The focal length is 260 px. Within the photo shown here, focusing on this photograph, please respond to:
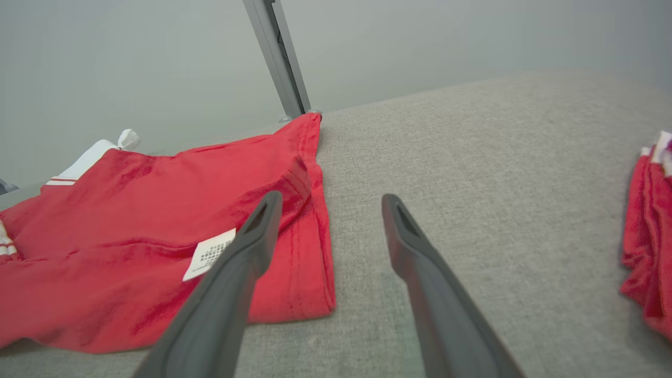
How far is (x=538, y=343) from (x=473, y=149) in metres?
0.137

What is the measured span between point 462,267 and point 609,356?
0.205 feet

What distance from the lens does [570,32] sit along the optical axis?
50.4cm

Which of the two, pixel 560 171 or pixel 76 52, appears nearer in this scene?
pixel 560 171

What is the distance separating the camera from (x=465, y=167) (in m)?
0.185

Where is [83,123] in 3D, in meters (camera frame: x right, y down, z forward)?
(-0.637, -0.161, 0.628)

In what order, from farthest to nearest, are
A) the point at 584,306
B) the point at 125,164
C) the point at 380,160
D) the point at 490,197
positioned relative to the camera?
the point at 125,164 > the point at 380,160 > the point at 490,197 > the point at 584,306

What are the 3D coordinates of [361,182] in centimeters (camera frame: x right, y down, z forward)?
(2.0, -0.3, 19.6)

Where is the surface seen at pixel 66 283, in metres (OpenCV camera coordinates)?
(-0.190, 0.069, 0.173)

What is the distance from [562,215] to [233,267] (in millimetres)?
172

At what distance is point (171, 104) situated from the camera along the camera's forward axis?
606 millimetres

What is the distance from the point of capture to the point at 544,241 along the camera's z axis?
0.132 m

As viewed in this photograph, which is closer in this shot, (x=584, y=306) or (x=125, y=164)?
(x=584, y=306)

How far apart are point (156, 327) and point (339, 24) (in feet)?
1.850

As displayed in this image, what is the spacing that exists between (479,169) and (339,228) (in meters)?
0.107

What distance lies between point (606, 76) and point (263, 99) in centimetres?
58.0

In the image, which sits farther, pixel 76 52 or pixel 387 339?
pixel 76 52

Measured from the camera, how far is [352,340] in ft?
0.384

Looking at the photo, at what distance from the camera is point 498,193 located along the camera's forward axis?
161mm

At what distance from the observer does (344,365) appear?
111mm

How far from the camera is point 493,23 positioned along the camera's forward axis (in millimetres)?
505

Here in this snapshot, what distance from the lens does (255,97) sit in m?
0.603

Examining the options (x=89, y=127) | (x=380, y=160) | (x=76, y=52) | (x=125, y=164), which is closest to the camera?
(x=380, y=160)
